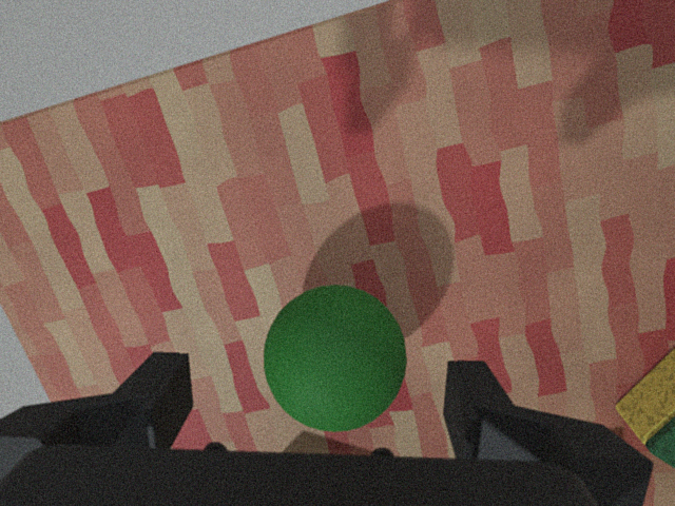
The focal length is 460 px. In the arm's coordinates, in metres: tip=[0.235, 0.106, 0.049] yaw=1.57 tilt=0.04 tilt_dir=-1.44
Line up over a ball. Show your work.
Ball: pixel (334, 357)
Where the gripper would land: (331, 314)
Error right in the picture ≈ 0.003 m
Error up in the picture ≈ -0.013 m
Picture right, in the arm's axes = (cos(yaw), sin(yaw)) = (cos(1.57), sin(1.57)) = (0.001, 1.000)
Picture up, in the arm's axes = (-sin(yaw), cos(yaw)) = (-1.000, 0.001)
Move = error right × picture right + error up × picture up = 0.003 × (0.001, 1.000) + (-0.013) × (-1.000, 0.001) = (0.013, 0.003) m
Target = tip + move = (0.235, 0.106) + (0.013, 0.003) = (0.248, 0.109) m
Length of the move = √(0.013² + 0.003²) = 0.013 m
Lined up before the move (within 0.02 m)? 0.013 < 0.02, so yes
